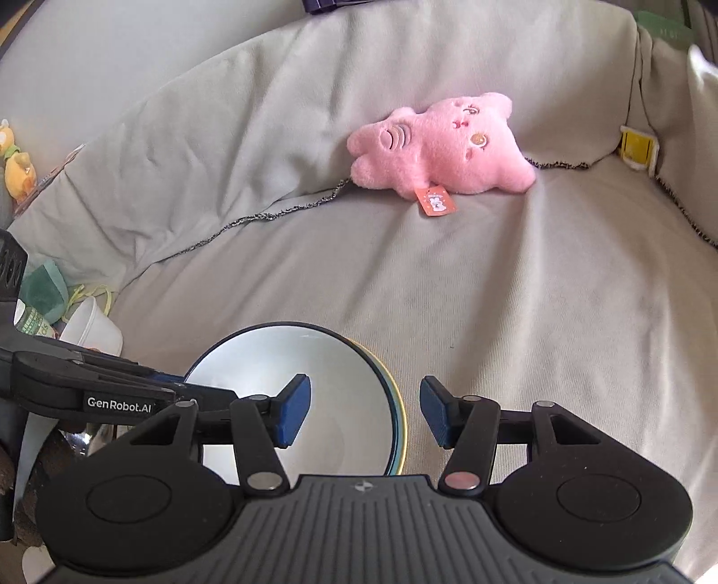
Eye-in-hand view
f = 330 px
the spot at <116, 247> distance to camera - 22.5 in.
sensor-to-spot at <508, 264> distance - 11.8 in.
foreground pick, the spot at <127, 457> vs the spot at <347, 254> - The spot at <127, 457>.
